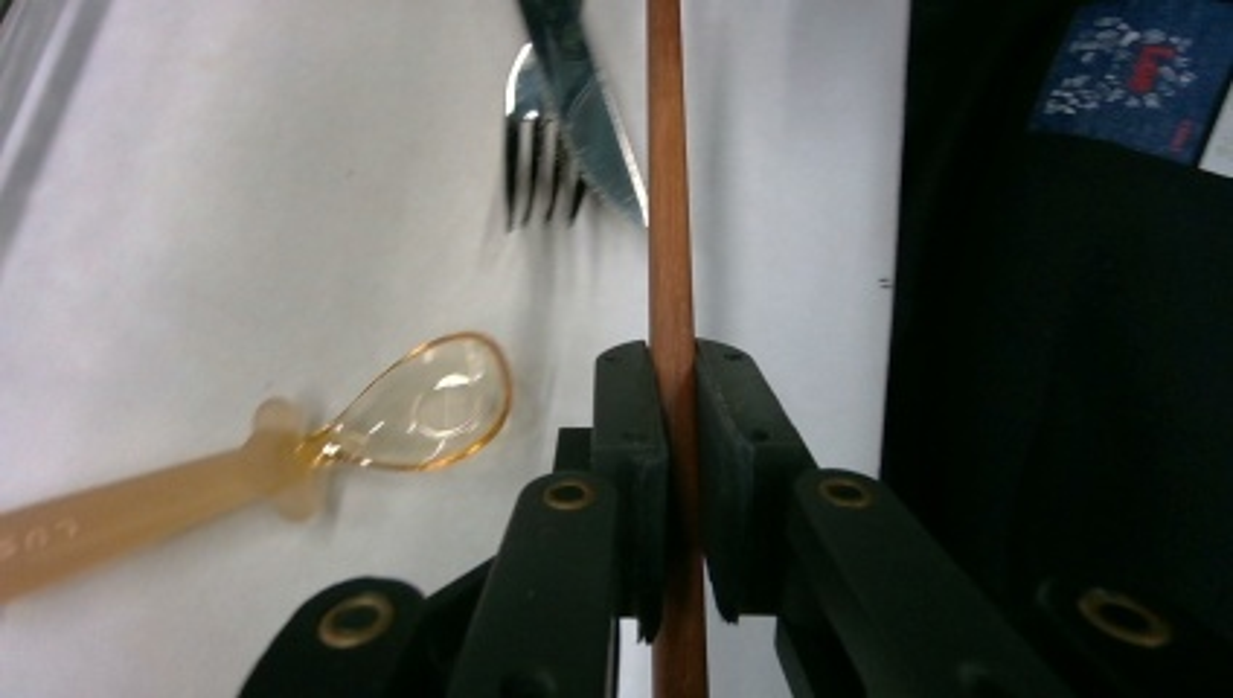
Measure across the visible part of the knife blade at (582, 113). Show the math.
Real size: about 1.3 cm
Edge pixels: (562, 120), (612, 103)
Apparent size = sqrt((612 - 562)^2 + (120 - 103)^2) = 53 px
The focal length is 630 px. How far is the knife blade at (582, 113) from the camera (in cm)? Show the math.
Depth = focal length * real size / apparent size = 630 * 1.3 / 53 = 15.5 cm
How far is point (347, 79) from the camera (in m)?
0.167
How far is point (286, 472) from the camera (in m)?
0.135
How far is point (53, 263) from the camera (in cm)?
15.4
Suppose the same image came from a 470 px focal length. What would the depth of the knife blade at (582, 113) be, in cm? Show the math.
Depth = focal length * real size / apparent size = 470 * 1.3 / 53 = 11.5 cm
